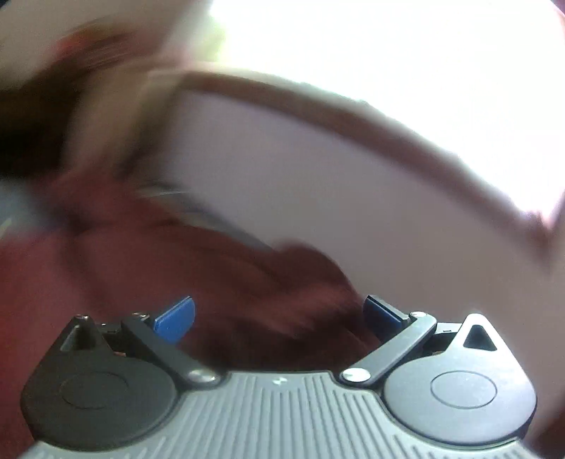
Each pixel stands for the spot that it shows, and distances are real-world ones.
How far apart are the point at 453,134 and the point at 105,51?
109.5 cm

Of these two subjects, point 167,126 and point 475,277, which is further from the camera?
point 167,126

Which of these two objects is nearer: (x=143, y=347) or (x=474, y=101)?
(x=143, y=347)

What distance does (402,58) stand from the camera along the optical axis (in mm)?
584

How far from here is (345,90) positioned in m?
0.656

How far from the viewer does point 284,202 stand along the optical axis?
0.710 meters

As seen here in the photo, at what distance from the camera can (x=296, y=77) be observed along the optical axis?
2.314 feet

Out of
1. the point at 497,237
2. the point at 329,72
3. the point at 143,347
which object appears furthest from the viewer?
the point at 329,72

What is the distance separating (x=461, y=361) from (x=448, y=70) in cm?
83.4

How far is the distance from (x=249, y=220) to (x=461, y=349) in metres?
0.717

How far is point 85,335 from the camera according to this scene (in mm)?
70

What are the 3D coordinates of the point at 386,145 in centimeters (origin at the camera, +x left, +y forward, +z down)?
(-25.2, 59.5, -24.5)

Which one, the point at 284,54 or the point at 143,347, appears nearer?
the point at 143,347

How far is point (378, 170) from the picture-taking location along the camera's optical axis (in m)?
0.609

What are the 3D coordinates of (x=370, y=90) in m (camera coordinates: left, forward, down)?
(-0.237, 0.629, -0.432)

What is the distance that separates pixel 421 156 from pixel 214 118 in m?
0.647

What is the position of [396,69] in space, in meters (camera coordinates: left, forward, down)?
(-0.319, 0.595, -0.505)

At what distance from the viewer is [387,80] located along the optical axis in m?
0.608

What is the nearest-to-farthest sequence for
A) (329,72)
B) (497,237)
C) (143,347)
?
(143,347)
(497,237)
(329,72)

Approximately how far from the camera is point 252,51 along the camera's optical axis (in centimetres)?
73.7

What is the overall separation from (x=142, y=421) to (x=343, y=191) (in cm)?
65.4

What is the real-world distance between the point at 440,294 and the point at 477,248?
146 mm

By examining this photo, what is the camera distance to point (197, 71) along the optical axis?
65.8 centimetres
